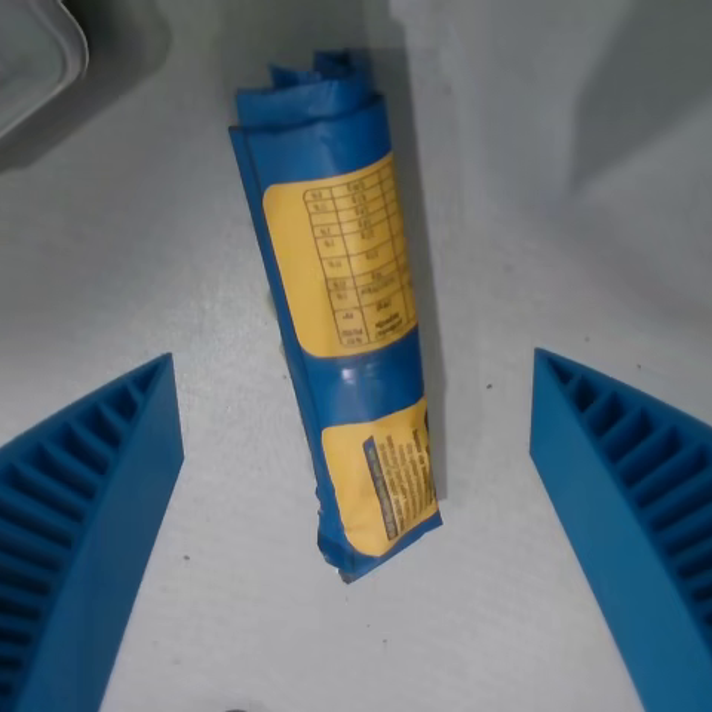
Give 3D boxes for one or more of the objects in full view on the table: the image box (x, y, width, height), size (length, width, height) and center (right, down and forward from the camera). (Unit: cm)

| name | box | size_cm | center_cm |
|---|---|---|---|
| blue rolled plastic package | [230, 52, 212, 529] | [14.7, 3.8, 2.9] | [-0.2, -0.6, 25.4] |

